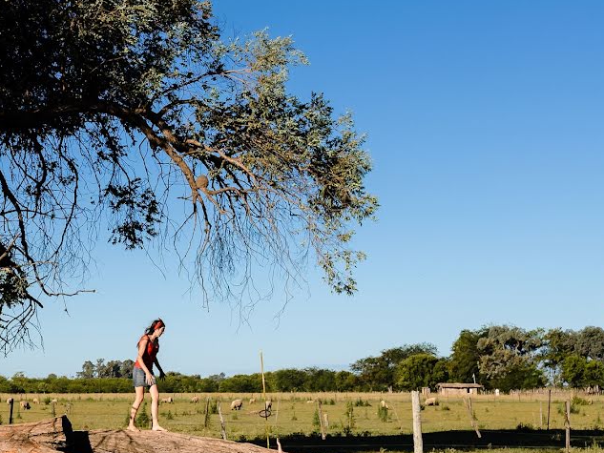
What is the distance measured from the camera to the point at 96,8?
20.9m

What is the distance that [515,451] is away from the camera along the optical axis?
27374mm

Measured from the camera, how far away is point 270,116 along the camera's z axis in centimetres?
2223

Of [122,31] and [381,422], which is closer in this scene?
[122,31]

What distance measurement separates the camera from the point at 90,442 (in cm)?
1885

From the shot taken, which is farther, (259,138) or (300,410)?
(300,410)

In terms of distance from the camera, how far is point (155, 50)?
22175mm

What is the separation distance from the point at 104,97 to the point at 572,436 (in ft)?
74.4

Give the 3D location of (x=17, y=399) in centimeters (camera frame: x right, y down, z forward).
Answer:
(-2363, 1435, 7739)

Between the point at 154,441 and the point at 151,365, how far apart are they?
4.79ft

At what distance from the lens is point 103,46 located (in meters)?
21.4

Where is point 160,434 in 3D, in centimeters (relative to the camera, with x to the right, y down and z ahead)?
(-278, 409, 1831)

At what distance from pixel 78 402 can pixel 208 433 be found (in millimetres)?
39230

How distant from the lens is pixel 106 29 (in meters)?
20.8

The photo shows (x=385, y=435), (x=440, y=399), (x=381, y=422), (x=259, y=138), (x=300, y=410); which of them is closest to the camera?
(x=259, y=138)

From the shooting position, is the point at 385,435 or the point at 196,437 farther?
the point at 385,435

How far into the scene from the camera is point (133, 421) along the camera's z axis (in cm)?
1903

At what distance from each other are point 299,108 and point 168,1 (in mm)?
4440

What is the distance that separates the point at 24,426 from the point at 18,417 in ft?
120

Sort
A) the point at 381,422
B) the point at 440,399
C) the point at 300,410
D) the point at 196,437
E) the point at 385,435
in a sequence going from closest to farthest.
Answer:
the point at 196,437 → the point at 385,435 → the point at 381,422 → the point at 300,410 → the point at 440,399

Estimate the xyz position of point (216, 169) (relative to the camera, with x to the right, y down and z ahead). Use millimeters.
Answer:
(-2030, -1353, 22060)

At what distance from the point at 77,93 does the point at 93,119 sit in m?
1.72

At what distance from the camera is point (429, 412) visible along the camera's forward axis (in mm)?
58391
